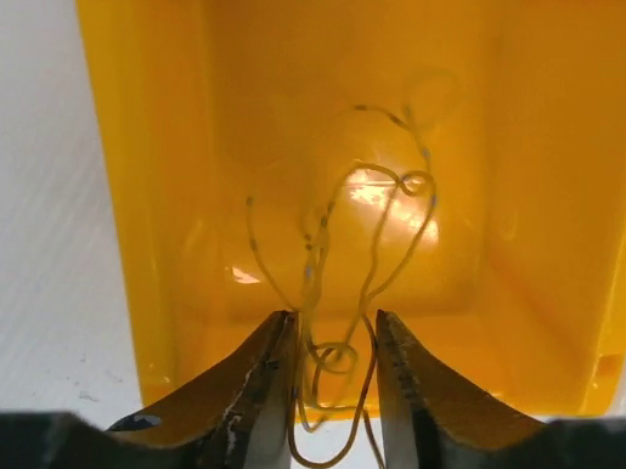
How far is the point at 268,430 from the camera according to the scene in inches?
3.33

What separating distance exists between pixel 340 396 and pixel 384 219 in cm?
6.3

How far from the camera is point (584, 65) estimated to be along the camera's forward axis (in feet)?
0.40

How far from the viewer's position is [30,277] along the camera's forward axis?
7.61 inches

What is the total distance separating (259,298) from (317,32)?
0.09 metres

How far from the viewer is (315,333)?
0.20 meters

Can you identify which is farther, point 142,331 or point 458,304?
point 458,304

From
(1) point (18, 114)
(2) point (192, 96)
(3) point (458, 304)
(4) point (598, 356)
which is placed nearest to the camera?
(4) point (598, 356)

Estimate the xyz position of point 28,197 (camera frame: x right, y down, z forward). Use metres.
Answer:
(-0.095, -0.012, 0.182)

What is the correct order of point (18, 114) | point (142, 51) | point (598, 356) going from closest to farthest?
point (142, 51) < point (598, 356) < point (18, 114)

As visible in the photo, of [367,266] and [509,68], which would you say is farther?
[367,266]

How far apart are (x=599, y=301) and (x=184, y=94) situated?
0.11 meters

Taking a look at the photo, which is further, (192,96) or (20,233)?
(20,233)

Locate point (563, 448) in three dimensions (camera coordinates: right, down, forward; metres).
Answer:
(0.015, 0.013, 0.031)

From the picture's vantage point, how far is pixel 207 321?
15.9 centimetres

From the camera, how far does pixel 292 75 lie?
0.545ft

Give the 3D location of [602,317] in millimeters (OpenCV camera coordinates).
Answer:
(68, 20, 119)

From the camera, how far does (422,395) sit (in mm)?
83

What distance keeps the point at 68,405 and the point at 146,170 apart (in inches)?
6.10

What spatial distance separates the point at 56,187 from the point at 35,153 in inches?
0.48

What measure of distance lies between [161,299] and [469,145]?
11.6 cm

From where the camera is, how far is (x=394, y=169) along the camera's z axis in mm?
180

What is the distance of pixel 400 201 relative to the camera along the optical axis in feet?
0.60
